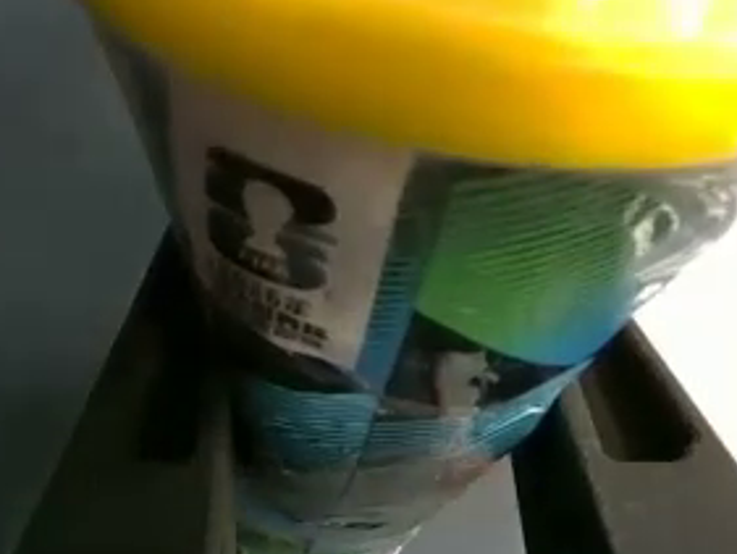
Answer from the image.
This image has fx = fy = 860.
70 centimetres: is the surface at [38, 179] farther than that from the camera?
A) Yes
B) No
B
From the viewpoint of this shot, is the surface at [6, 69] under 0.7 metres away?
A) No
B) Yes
B
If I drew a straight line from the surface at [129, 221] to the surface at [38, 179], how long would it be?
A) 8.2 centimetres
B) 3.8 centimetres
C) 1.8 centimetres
B
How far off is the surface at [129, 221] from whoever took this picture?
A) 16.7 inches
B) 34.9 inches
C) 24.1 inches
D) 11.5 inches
D
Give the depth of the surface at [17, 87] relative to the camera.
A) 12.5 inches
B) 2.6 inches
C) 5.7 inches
A
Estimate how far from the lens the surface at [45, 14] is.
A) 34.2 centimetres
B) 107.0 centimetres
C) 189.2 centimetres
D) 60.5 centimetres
A
